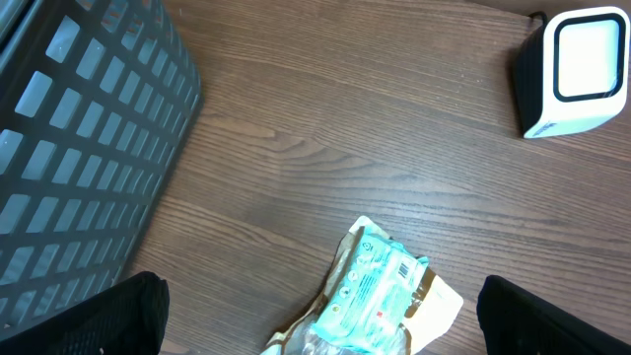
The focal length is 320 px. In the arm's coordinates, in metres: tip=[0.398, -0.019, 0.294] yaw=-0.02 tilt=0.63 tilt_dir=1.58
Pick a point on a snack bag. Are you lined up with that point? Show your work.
Snack bag: pixel (386, 306)
Where the gripper would land, going straight down: (319, 249)
Gap right in the image ≈ 0.071 m
Gap up in the image ≈ -0.056 m
Image right, in the arm's axes = (cos(yaw), sin(yaw)) = (cos(-0.02), sin(-0.02)) = (1.000, -0.020)
Image up, in the arm's axes = (-sin(yaw), cos(yaw)) = (0.020, 1.000)
Move = gap right * image right + gap up * image up = 0.071 * (1.000, -0.020) + (-0.056) * (0.020, 1.000) = (0.070, -0.057) m
Goal = tip + move = (0.398, -0.019) + (0.070, -0.057) = (0.468, -0.076) m
Distance to move = sqrt(0.070^2 + (-0.057)^2) = 0.090 m
Lined up (within 0.02 m)? 0.090 >= 0.02, so no
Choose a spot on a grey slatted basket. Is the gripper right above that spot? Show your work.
Grey slatted basket: pixel (102, 100)
Where the gripper would land, going straight down: (319, 249)
Gap right in the image ≈ -0.160 m
Gap up in the image ≈ 0.112 m
Image right, in the arm's axes = (cos(yaw), sin(yaw)) = (cos(-0.02), sin(-0.02)) = (1.000, -0.020)
Image up, in the arm's axes = (-sin(yaw), cos(yaw)) = (0.020, 1.000)
Move = gap right * image right + gap up * image up = -0.160 * (1.000, -0.020) + 0.112 * (0.020, 1.000) = (-0.158, 0.115) m
Goal = tip + move = (0.398, -0.019) + (-0.158, 0.115) = (0.240, 0.096) m
Distance to move = sqrt((-0.158)^2 + 0.115^2) = 0.195 m
Lined up (within 0.02 m)? 0.195 >= 0.02, so no
